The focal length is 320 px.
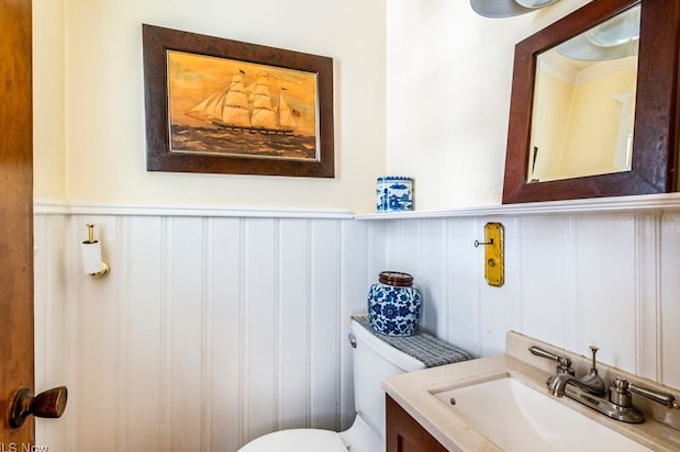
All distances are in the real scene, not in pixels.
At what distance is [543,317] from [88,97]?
1.53m

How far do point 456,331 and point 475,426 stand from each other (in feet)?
1.31

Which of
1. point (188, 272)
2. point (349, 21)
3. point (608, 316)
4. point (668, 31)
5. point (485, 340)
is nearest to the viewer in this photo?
point (668, 31)

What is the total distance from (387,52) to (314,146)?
58 cm

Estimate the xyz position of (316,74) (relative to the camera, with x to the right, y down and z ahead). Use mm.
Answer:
(-96, -631, 1325)

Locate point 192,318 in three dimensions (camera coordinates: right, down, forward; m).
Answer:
(-0.54, 0.34, 1.16)

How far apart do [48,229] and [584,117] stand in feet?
4.65

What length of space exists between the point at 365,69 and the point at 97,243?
4.06ft

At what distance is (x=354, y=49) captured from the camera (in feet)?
4.62

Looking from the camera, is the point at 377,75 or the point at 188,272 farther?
the point at 377,75

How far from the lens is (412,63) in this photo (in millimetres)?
1302

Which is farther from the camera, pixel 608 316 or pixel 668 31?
pixel 608 316

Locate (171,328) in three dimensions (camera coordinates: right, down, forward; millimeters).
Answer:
(-602, 369, 1134)

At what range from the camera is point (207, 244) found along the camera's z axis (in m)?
1.18

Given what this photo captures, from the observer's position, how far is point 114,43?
109cm

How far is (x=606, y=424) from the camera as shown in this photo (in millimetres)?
583

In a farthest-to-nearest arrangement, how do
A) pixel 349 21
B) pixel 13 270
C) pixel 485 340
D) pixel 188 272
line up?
1. pixel 349 21
2. pixel 188 272
3. pixel 485 340
4. pixel 13 270

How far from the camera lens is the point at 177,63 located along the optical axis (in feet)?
3.72

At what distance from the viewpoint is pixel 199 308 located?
116cm

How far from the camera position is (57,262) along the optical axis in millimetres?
976

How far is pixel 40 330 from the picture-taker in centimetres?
88

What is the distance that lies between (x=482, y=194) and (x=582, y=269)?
338mm

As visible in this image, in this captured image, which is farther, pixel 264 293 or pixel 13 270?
pixel 264 293
